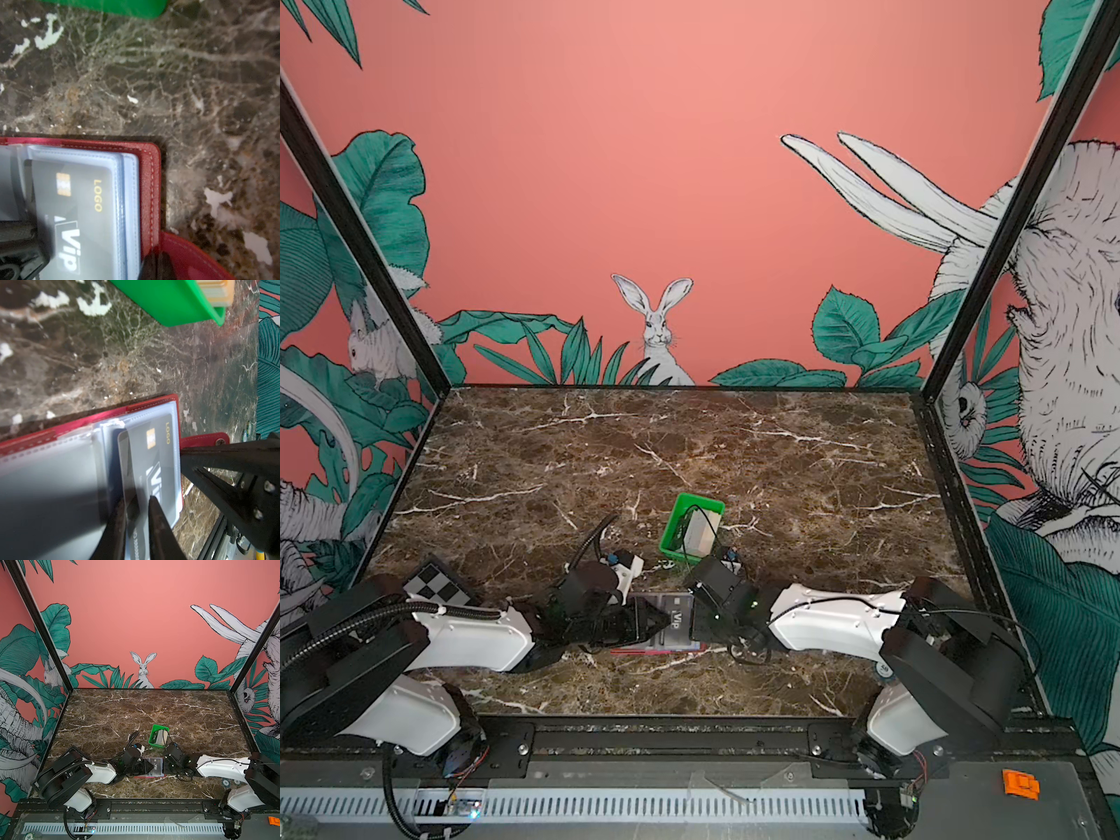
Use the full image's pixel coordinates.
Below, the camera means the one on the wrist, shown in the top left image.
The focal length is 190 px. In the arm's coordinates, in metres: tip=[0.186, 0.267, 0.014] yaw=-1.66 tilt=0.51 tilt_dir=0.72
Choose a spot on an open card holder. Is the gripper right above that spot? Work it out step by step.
Open card holder: at (150, 185)
Spot straight below the gripper: (156, 257)
Error right in the image ≈ -0.001 m
Error up in the image ≈ 0.038 m
Image right, in the arm's axes = (cos(yaw), sin(yaw)) = (cos(-1.66), sin(-1.66)) = (-0.089, -0.996)
Image up, in the arm's axes = (-sin(yaw), cos(yaw)) = (0.996, -0.089)
Move = error right × image right + error up × image up = -0.001 × (-0.089, -0.996) + 0.038 × (0.996, -0.089) = (0.038, -0.002) m
Goal = tip + move = (0.186, 0.267) + (0.038, -0.002) = (0.224, 0.265) m
Length of the move = √(0.038² + (-0.002)²) = 0.038 m
Lined up (within 0.02 m)? 0.038 ≥ 0.02, so no
